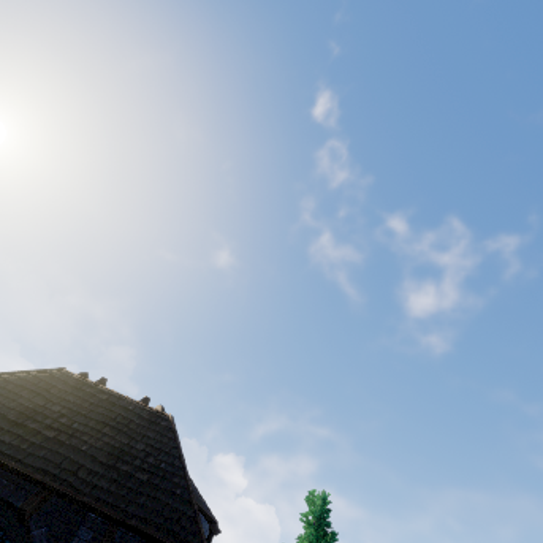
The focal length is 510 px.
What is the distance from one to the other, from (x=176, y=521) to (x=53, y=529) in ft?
6.75

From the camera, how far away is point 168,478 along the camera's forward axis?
905cm

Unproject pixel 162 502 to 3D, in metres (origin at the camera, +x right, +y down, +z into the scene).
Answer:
(-1.93, 4.05, 8.34)

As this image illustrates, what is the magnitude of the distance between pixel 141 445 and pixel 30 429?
7.10 ft

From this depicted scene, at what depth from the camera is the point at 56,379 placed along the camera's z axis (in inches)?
437

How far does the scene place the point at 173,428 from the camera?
1081 centimetres

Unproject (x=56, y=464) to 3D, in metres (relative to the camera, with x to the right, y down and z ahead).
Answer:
(-3.80, 3.41, 8.24)

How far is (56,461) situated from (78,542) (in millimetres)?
1495

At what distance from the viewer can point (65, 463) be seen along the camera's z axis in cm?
834

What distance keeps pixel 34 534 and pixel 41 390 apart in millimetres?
3485

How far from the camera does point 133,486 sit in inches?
332

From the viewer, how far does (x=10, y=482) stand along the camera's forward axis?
26.6 ft

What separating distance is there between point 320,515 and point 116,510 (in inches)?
239

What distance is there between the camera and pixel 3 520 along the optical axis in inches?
306

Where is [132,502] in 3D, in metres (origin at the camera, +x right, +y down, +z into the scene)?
(-2.39, 3.93, 8.05)

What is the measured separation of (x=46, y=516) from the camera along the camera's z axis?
25.7 ft

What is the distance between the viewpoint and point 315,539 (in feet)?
38.1

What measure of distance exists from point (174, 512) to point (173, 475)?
3.35ft
